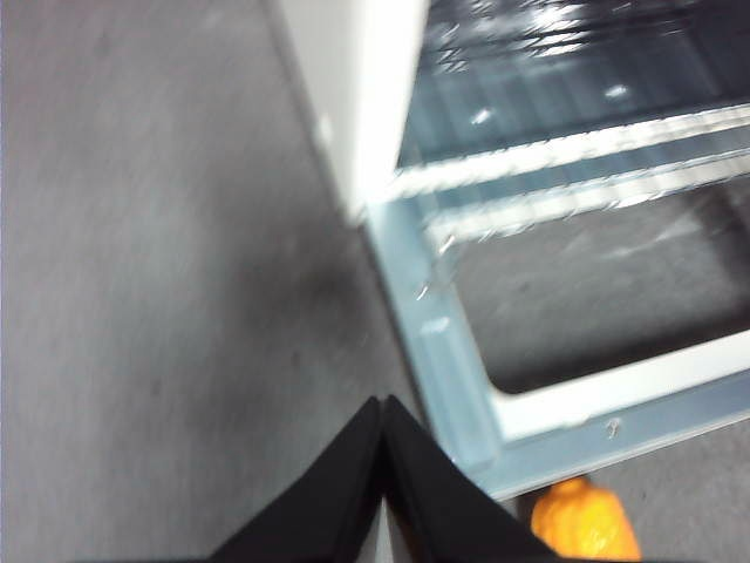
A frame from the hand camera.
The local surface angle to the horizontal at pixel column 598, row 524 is 8°.
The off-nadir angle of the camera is 23°.
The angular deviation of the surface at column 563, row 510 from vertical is 54°.
